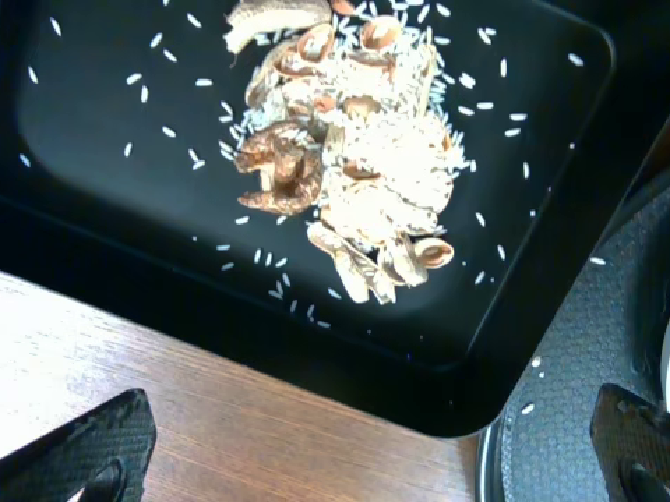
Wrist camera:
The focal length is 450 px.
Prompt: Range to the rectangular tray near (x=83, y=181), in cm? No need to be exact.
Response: approx. 22 cm

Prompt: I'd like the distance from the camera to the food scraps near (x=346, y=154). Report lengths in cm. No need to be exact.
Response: approx. 18 cm

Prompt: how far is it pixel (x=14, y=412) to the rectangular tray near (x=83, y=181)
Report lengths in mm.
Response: approx. 141 mm

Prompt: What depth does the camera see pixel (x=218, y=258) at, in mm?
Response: approx. 221 mm

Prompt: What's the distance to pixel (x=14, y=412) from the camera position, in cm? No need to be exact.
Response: approx. 26 cm

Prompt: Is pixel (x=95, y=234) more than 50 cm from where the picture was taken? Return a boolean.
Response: false

